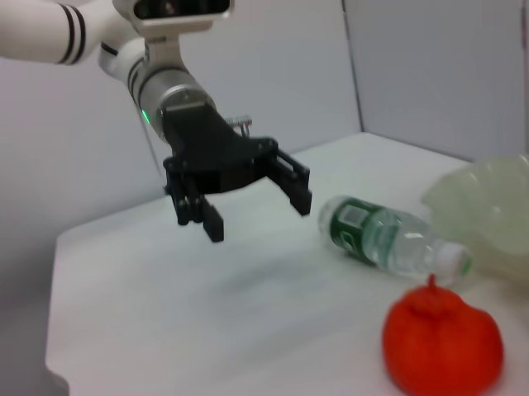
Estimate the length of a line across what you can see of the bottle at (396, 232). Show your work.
Real span ≈ 6.1 cm
Edges: (386, 270), (403, 212)
Span in pixels = √((403 − 386)² + (270 − 212)²) = 60 px
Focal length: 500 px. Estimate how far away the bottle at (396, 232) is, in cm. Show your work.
Distance from the camera = focal length × real span ÷ span in pixels = 500 × 6.1 ÷ 60 = 50.8 cm
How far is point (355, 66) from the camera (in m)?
0.956
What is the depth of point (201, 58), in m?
0.866
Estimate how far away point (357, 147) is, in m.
0.926
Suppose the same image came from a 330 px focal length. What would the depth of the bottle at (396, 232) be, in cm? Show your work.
Distance from the camera = focal length × real span ÷ span in pixels = 330 × 6.1 ÷ 60 = 33.5 cm
